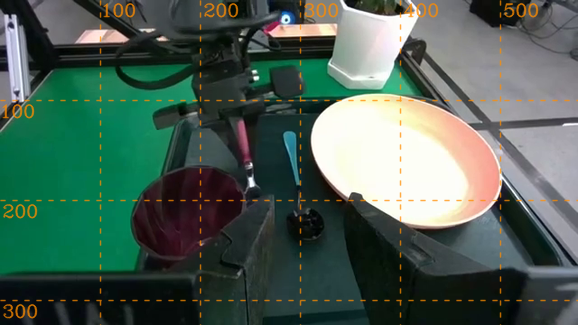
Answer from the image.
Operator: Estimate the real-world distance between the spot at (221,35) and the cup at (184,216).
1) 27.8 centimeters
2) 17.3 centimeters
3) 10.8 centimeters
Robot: 2
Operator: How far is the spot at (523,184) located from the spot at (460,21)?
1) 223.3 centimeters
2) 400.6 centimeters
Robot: 1
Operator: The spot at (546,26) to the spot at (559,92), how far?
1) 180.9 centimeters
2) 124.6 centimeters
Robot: 2
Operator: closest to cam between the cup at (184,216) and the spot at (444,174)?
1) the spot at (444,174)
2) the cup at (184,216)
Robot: 2
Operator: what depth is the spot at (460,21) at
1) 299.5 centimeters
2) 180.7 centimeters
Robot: 1
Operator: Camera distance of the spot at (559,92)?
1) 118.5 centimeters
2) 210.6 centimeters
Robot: 2
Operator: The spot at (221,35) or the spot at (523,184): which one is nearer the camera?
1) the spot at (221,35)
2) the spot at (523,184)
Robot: 1
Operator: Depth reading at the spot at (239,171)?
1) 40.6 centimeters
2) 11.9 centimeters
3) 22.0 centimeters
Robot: 1
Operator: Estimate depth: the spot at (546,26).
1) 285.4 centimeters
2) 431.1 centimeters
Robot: 1
